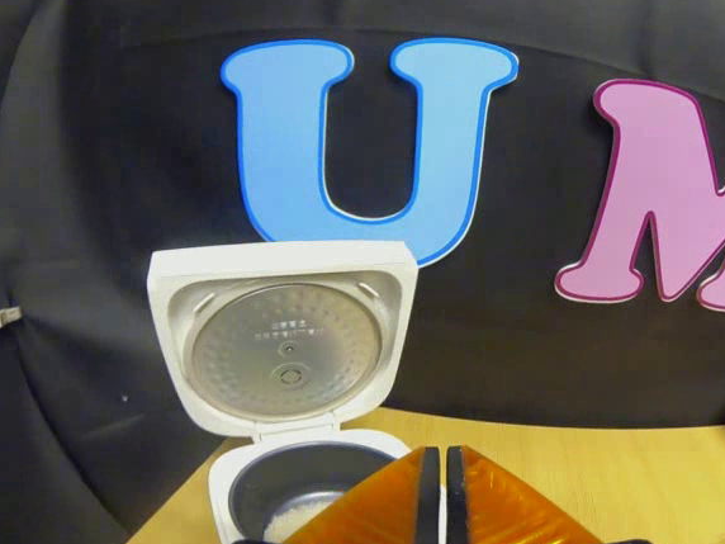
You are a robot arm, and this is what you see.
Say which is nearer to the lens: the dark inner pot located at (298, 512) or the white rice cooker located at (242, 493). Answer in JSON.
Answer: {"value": "white rice cooker"}
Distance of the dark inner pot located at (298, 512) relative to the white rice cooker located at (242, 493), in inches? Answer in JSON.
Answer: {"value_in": 4.1}
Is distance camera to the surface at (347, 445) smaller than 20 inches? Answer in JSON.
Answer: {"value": true}
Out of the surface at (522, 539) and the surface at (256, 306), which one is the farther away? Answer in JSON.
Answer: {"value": "surface at (256, 306)"}
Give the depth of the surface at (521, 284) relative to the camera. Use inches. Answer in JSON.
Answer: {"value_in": 17.9}
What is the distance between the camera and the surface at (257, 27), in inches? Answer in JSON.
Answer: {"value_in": 15.0}
